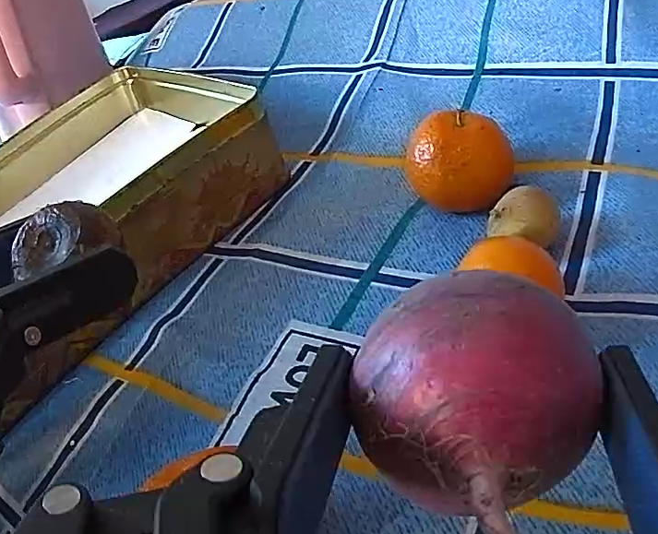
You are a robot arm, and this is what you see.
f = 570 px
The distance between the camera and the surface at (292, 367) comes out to 8 in.
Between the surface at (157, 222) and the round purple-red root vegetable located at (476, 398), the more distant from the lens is the surface at (157, 222).
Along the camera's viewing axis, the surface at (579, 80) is 11 in out.
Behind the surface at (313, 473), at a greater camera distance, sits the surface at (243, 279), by 6 in.
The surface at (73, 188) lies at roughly 14 in from the camera.
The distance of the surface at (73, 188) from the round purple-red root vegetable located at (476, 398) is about 13 in.
